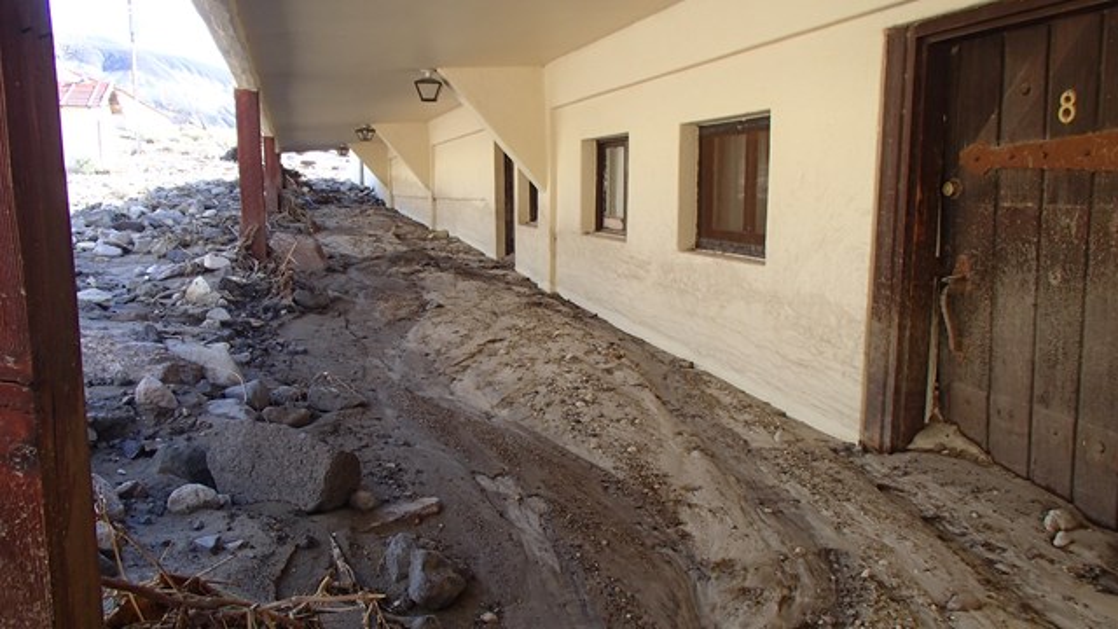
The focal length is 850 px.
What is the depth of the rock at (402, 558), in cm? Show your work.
Edges: (406, 532), (392, 582)
Physical span ≈ 17.9 cm
Span in the image = sqrt((406 - 392)^2 + (582 - 532)^2) = 52 px
Distance = focal length * physical span / span in the image = 850 * 17.9 / 52 = 292.6 cm
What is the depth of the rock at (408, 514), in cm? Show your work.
Edges: (371, 518), (442, 504)
Physical span ≈ 28.6 cm
Span in the image = sqrt((442 - 371)^2 + (518 - 504)^2) = 72 px
Distance = focal length * physical span / span in the image = 850 * 28.6 / 72 = 337.6 cm
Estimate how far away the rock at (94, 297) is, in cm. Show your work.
Edges: (77, 294), (112, 297)
Physical span ≈ 28.3 cm
Span in the image = sqrt((112 - 77)^2 + (297 - 294)^2) = 35 px
Distance = focal length * physical span / span in the image = 850 * 28.3 / 35 = 687.3 cm
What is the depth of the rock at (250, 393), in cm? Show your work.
Edges: (229, 386), (269, 405)
Physical span ≈ 23.7 cm
Span in the image = sqrt((269 - 229)^2 + (405 - 386)^2) = 44 px
Distance = focal length * physical span / span in the image = 850 * 23.7 / 44 = 457.8 cm
